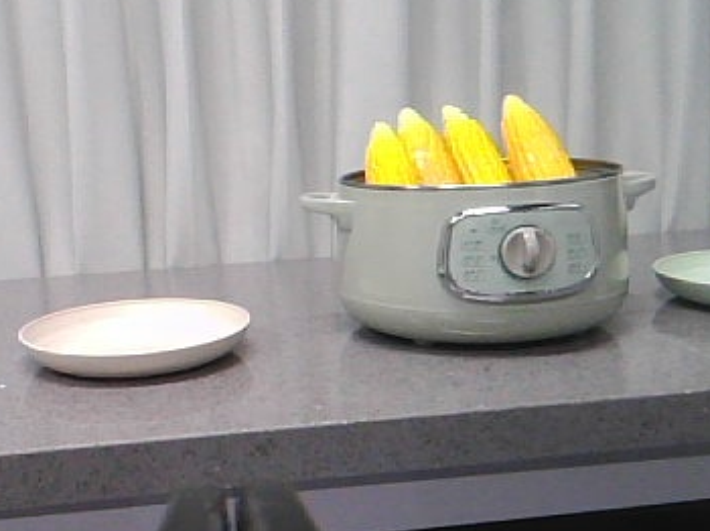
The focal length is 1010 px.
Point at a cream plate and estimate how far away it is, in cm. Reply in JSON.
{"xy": [98, 333], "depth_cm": 89.4}
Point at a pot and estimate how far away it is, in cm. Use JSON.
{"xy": [463, 262], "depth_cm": 75.9}
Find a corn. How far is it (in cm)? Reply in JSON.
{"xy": [536, 150], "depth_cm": 88.8}
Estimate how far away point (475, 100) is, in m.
1.257
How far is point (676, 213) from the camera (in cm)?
132.1
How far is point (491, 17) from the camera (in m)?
1.224
